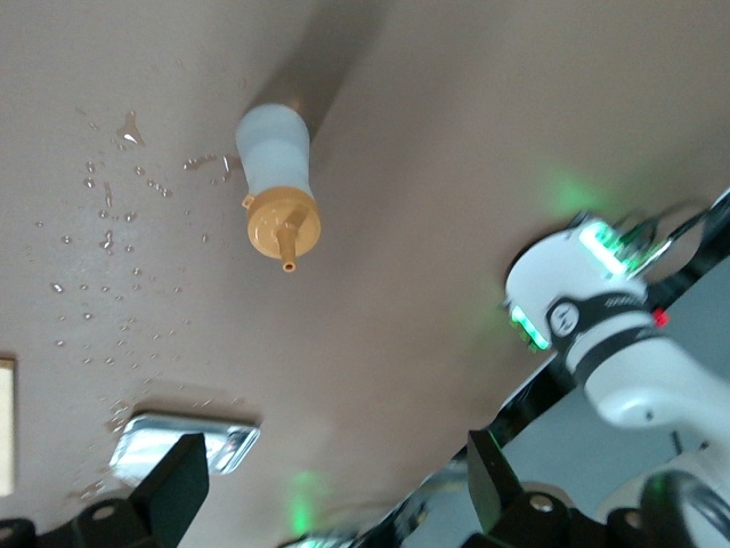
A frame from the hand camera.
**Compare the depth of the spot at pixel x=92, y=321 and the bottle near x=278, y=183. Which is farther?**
The spot at pixel x=92, y=321 is farther.

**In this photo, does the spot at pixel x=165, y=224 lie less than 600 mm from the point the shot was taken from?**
Yes

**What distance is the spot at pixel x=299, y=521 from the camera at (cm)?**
The spot at pixel x=299, y=521 sits about 108.7 cm away.

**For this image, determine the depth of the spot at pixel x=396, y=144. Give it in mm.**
Close to 469 mm.

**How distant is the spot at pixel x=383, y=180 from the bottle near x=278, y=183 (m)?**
That's roughly 0.198 m.

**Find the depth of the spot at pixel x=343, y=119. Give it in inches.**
Estimated at 17.3 in.

